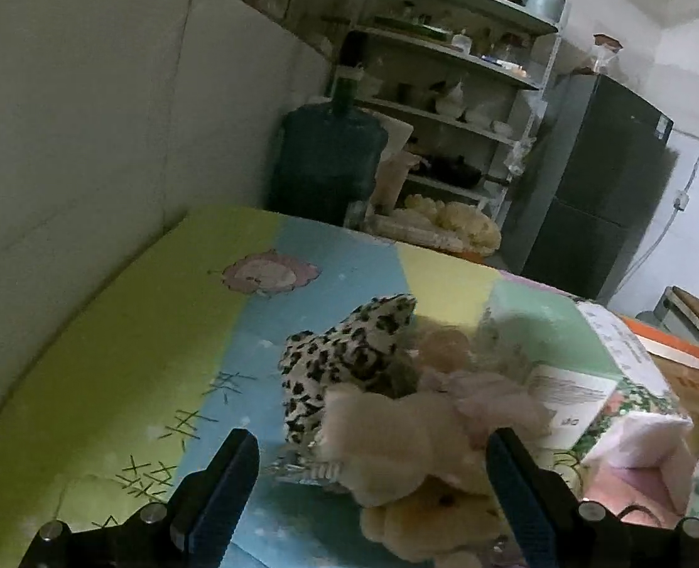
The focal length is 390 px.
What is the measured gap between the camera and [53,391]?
16.6cm

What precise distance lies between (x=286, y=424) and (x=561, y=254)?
6.848 feet

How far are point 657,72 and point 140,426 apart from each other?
9.938ft

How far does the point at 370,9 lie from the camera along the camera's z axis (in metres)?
1.74

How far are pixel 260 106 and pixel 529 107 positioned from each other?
1638 millimetres

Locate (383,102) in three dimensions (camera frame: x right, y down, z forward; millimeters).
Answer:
(154, -908, 1763)

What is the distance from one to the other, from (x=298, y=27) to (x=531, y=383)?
1307 millimetres

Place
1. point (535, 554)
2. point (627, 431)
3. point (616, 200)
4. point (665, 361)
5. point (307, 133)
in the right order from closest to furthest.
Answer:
1. point (535, 554)
2. point (627, 431)
3. point (665, 361)
4. point (307, 133)
5. point (616, 200)

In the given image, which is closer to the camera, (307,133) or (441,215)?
(307,133)

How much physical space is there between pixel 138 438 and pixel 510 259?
2190 millimetres

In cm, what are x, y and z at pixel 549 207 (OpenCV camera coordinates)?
(100.3, -41.4, 175.0)

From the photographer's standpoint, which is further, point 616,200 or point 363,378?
point 616,200

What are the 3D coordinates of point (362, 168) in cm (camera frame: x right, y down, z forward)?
(3.0, -29.2, 94.2)

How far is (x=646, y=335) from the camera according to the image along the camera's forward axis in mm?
346

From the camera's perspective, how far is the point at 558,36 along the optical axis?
4.743 ft

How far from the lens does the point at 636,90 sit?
1816mm

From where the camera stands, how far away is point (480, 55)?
181.5 cm

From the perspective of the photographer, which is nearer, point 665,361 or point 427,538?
point 427,538

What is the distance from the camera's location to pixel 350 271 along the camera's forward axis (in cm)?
35.2

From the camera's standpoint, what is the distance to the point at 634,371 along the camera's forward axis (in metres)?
0.20

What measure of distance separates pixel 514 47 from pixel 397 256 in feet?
6.76

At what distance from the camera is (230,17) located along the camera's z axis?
36.7 cm

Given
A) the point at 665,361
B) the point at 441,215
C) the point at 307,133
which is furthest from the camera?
the point at 441,215
